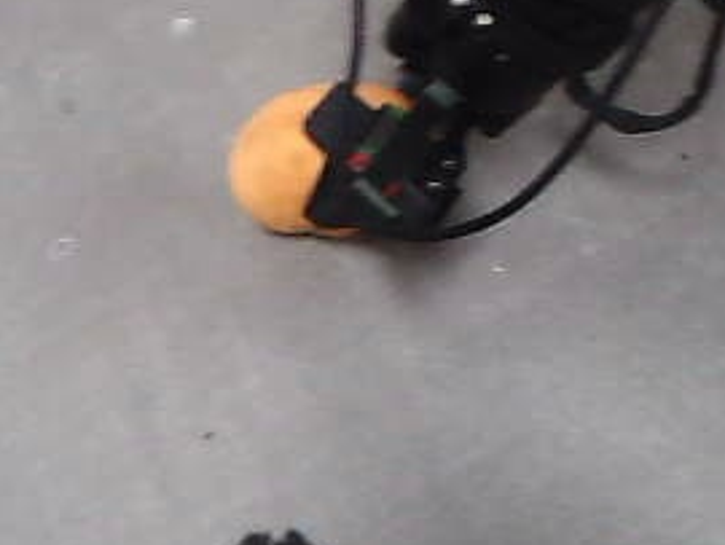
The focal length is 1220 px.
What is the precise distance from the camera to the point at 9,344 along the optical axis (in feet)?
1.80

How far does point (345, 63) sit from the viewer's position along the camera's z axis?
585 mm

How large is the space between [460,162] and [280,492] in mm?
144

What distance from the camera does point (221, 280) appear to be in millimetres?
530

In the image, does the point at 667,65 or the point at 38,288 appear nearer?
the point at 667,65

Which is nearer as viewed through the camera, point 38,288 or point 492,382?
point 492,382

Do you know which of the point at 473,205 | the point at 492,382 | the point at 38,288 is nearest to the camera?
the point at 492,382

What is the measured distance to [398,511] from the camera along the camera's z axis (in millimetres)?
433

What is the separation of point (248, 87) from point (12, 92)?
151 millimetres

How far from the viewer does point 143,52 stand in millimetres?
649

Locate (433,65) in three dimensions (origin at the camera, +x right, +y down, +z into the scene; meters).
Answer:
(0.026, -0.075, 0.451)

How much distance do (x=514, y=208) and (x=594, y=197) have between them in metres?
0.03

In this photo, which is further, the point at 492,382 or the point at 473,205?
the point at 473,205

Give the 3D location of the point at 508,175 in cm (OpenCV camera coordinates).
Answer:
(6.0, -4.0, 51.3)

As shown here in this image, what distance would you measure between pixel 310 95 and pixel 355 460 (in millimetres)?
152

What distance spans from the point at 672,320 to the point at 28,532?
0.860 ft

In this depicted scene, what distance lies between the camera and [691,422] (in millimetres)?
419

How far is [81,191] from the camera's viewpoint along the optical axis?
1.963 ft

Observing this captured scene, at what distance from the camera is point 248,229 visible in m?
0.54

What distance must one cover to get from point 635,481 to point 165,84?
33.3 cm

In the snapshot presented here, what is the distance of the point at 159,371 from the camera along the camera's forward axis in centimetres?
51.0

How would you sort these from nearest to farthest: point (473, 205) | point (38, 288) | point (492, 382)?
point (492, 382)
point (473, 205)
point (38, 288)

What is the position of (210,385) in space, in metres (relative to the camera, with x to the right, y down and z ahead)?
(-0.062, 0.046, 0.496)
